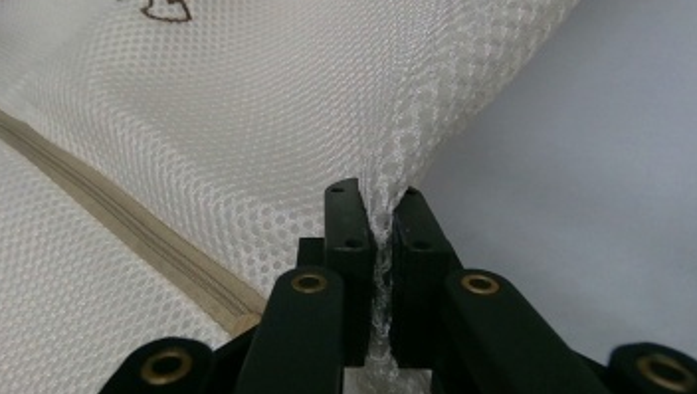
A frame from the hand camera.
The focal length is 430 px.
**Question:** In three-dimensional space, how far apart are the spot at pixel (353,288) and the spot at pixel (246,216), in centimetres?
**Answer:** 8.5 centimetres

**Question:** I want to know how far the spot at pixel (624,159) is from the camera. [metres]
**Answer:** 0.142 metres

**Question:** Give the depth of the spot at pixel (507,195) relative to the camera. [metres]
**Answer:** 0.145 metres

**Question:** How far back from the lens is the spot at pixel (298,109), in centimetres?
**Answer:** 18.0 centimetres

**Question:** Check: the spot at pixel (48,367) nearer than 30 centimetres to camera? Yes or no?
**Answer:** yes

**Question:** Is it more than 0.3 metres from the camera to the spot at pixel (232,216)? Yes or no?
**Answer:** no

